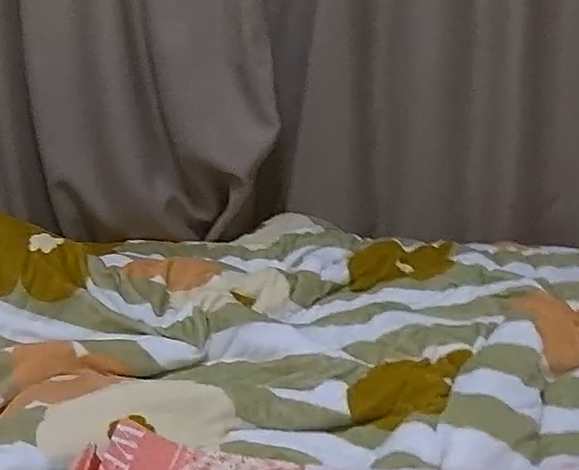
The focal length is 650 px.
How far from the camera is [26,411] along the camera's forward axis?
87.6 cm

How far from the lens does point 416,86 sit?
4.803 ft

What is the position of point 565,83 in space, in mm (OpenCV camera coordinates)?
(614, -382, 1401)

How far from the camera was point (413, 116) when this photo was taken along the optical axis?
58.75 inches

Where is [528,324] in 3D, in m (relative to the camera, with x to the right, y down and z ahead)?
(0.376, 0.134, 0.970)

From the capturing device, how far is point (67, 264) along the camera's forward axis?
1152 mm

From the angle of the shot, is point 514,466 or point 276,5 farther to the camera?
point 276,5

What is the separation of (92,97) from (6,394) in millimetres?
742

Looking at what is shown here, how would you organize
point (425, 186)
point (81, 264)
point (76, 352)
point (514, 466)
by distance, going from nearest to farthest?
point (514, 466), point (76, 352), point (81, 264), point (425, 186)

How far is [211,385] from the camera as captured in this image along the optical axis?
89.3cm

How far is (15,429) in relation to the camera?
2.781 ft

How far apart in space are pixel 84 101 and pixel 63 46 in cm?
14.4

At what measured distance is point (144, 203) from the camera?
1505 millimetres

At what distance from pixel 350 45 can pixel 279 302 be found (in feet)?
2.02

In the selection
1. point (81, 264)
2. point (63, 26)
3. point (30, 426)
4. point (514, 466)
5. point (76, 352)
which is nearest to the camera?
point (514, 466)

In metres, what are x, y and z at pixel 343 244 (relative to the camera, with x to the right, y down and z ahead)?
(0.116, 0.020, 1.408)

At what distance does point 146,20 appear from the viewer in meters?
1.37

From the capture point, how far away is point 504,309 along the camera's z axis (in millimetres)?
1069

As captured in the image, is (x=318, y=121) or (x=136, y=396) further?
(x=318, y=121)

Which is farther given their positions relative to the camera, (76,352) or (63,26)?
(63,26)

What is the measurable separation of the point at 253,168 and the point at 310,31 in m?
0.34

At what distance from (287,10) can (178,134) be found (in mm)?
364

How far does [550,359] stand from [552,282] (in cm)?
32.8
